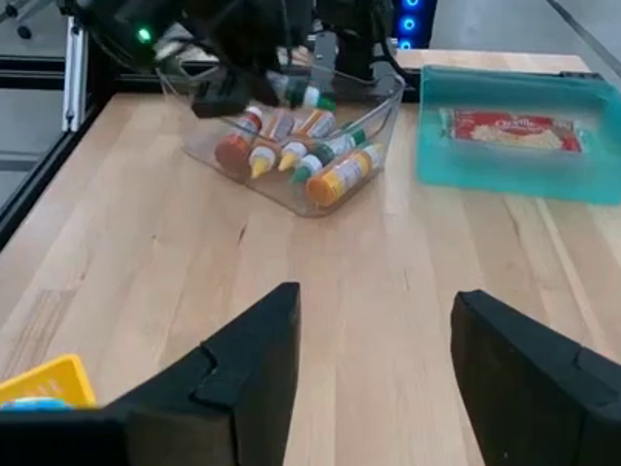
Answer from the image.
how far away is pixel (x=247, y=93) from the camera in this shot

I'd estimate 467 millimeters.

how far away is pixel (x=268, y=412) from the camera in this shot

I'd estimate 75 millimeters.

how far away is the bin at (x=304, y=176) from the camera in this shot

I'd estimate 533 millimeters.

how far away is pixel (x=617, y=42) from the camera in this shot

I'd estimate 3002 millimeters.

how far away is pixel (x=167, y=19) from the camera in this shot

I'd estimate 414 millimeters.

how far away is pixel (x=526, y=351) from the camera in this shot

I'd estimate 73 millimeters.

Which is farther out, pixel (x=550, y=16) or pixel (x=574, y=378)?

It would be pixel (x=550, y=16).

